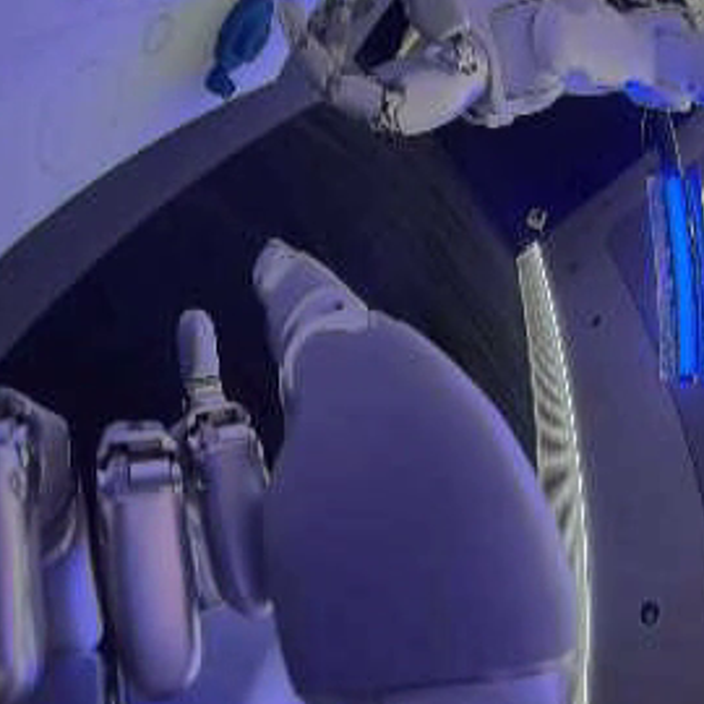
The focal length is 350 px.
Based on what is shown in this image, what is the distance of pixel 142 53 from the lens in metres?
0.162

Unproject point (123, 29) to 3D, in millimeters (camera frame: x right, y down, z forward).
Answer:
(-116, -144, 135)

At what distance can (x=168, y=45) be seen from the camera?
179 mm

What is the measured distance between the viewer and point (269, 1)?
230mm

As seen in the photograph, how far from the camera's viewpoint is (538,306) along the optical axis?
2622mm

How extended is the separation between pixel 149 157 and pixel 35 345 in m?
0.179

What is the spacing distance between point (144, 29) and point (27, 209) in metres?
0.111

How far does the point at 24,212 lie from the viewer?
14.4cm

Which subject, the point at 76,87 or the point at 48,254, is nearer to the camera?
the point at 76,87

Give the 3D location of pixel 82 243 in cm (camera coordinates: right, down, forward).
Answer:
(-24.1, -8.5, 25.3)

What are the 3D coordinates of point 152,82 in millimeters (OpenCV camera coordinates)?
(-130, -153, 191)

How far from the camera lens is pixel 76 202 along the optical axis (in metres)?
0.218

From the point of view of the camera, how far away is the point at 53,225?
0.204 meters

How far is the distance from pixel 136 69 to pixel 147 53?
0.034 ft

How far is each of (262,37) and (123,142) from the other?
0.134 metres

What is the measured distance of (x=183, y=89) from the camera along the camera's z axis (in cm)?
23.3

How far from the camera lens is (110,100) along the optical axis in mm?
164

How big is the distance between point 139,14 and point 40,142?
0.078m

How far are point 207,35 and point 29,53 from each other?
150mm
